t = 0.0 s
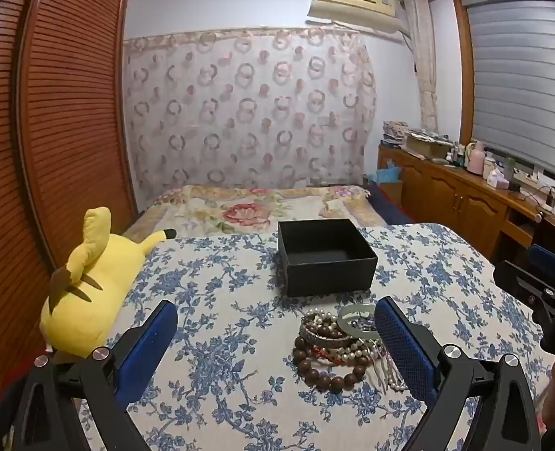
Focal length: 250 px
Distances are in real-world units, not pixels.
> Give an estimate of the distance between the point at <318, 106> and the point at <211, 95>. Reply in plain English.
Just about 95 cm.
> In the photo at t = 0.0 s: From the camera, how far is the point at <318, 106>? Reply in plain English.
It's roughly 202 cm from the lens.
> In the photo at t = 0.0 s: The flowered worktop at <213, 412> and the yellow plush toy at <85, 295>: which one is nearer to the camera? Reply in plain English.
It's the flowered worktop.
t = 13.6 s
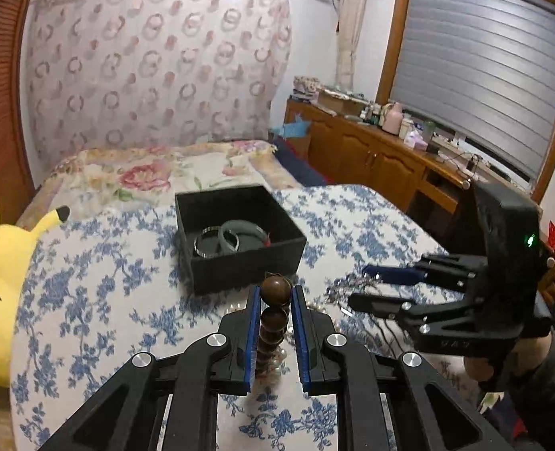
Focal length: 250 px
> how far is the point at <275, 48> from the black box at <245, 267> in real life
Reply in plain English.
224 cm or so.
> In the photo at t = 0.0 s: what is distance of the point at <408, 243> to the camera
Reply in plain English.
Maybe 45 cm.
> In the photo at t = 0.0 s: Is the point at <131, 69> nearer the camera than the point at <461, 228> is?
no
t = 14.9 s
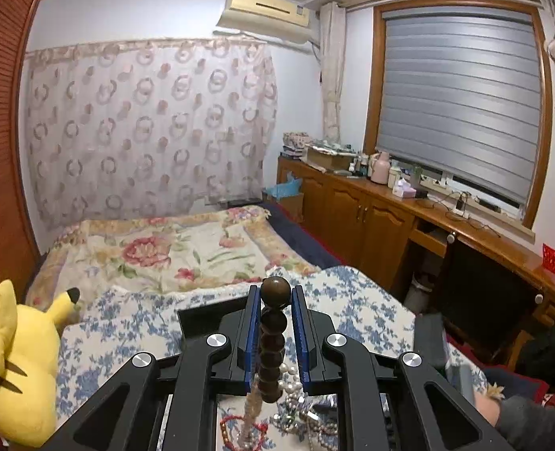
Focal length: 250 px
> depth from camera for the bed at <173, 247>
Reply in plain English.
113 cm, roughly.
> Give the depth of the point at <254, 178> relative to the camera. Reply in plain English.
About 236 cm from the camera.
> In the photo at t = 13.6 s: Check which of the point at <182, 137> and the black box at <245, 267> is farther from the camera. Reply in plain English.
The point at <182, 137>, it's more distant.
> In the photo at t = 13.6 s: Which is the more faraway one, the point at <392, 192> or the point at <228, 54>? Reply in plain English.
That's the point at <228, 54>.
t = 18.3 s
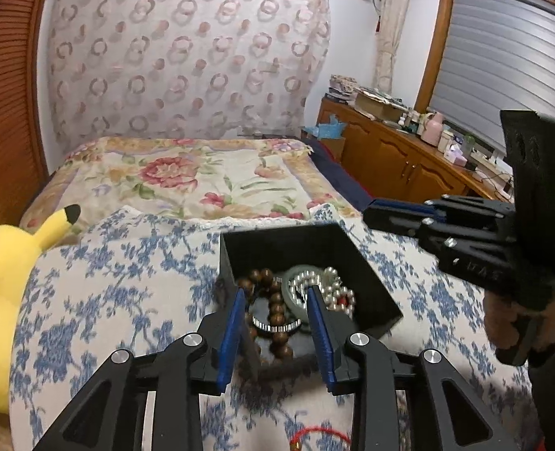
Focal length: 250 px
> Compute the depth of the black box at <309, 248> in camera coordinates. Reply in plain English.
About 26 cm from the camera.
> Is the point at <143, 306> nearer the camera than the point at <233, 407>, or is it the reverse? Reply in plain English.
That's the point at <233, 407>.
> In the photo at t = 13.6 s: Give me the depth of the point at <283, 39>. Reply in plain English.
I'd say 176 cm.
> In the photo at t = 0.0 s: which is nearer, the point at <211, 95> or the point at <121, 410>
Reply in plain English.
The point at <121, 410> sits closer.
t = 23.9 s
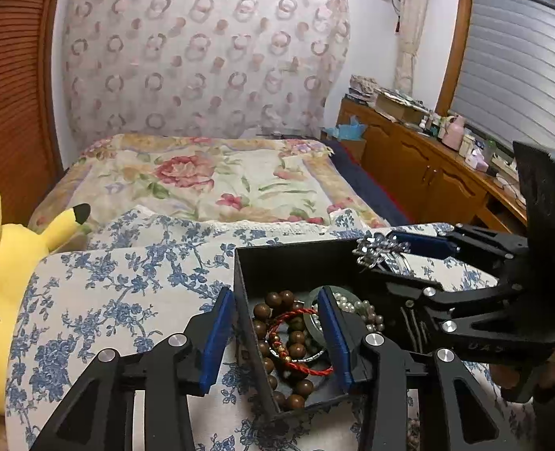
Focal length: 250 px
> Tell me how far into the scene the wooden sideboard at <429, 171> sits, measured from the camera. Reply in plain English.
Roughly 128 cm from the viewpoint.
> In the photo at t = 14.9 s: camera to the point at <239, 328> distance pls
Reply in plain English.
Maybe 9 cm.
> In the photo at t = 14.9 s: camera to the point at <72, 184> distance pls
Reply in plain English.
About 149 cm.
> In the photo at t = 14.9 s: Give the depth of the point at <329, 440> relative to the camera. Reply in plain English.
It's about 22 cm away.
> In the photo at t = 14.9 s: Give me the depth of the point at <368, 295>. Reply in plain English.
It's about 51 cm away.
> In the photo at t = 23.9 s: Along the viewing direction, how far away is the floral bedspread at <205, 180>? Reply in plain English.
Estimated at 91 cm.
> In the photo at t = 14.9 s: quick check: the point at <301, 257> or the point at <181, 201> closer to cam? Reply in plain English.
The nearer one is the point at <301, 257>.
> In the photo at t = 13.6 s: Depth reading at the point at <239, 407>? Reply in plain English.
Maybe 16 cm.
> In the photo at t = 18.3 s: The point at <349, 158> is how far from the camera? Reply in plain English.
Somewhere near 185 cm.
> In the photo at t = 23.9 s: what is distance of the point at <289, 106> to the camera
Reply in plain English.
It's 189 cm away.
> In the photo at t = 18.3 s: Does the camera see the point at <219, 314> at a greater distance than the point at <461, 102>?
no
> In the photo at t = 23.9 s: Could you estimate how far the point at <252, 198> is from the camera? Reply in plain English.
About 86 cm.
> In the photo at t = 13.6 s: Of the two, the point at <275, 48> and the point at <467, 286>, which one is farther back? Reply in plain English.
It's the point at <275, 48>.
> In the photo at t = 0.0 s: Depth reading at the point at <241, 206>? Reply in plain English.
It's about 137 cm away.
